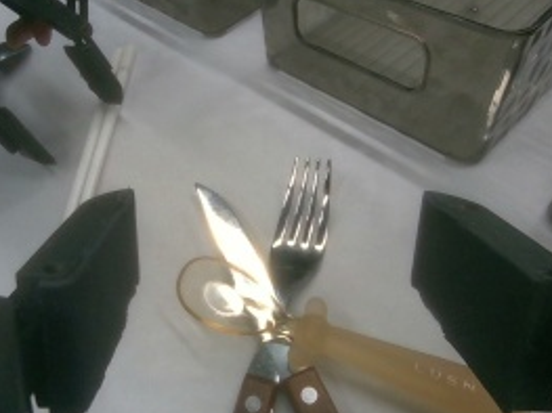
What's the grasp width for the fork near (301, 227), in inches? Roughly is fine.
1 in, roughly.
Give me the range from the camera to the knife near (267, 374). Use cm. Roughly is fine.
Around 17 cm.
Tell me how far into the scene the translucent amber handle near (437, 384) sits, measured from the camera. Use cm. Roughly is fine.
Its depth is about 15 cm.
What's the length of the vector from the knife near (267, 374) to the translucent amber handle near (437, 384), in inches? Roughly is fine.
Looks like 2 in.
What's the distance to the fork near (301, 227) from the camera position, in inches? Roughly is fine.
Maybe 9 in.
